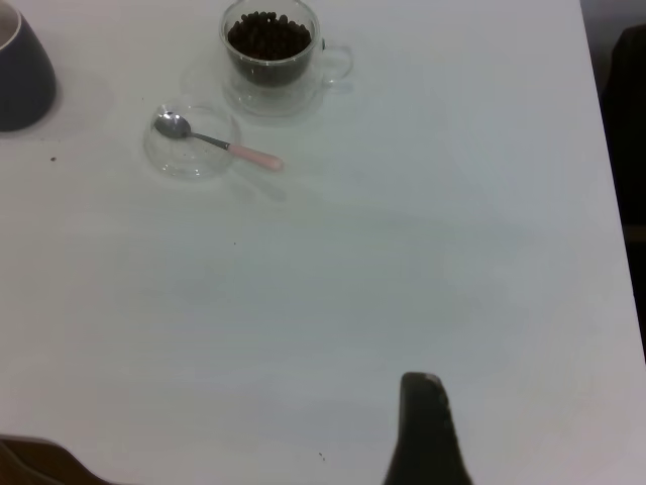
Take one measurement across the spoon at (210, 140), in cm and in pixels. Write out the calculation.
Real size ≈ 12.8 cm
Edges: (156, 119), (281, 169)
Apparent size = √((281 − 156)² + (169 − 119)²) = 135 px
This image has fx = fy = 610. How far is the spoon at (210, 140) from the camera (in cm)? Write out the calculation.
Distance = focal length × real size ÷ apparent size = 610 × 12.8 ÷ 135 = 57.8 cm
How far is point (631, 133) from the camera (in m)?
0.779
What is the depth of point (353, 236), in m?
0.531
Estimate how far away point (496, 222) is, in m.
0.546
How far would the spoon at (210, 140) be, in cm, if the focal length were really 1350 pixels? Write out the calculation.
Distance = focal length × real size ÷ apparent size = 1350 × 12.8 ÷ 135 = 128.0 cm
